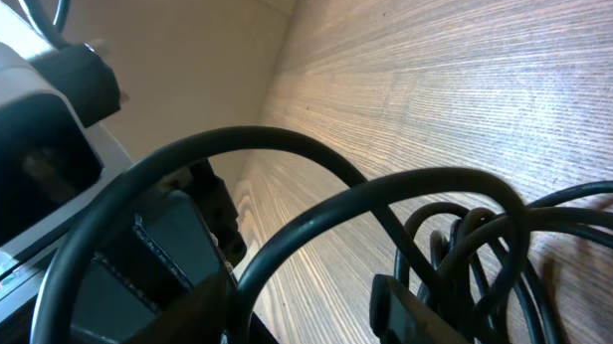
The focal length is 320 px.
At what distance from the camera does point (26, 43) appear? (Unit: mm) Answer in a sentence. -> Seen from the camera, point (26, 43) lies at a depth of 79 mm.
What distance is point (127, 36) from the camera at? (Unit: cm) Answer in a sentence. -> Measured from the camera, point (127, 36) is 76.7 cm away.
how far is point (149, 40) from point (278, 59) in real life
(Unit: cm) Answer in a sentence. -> As the crow flies, point (278, 59) to point (149, 40) is 32.0 cm.
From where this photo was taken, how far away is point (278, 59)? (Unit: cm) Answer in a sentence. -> From the lens, point (278, 59) is about 86.3 cm away.
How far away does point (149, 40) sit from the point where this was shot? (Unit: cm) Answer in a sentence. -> Relative to the camera, point (149, 40) sits at a depth of 78.2 cm.
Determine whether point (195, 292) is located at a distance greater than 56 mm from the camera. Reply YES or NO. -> YES
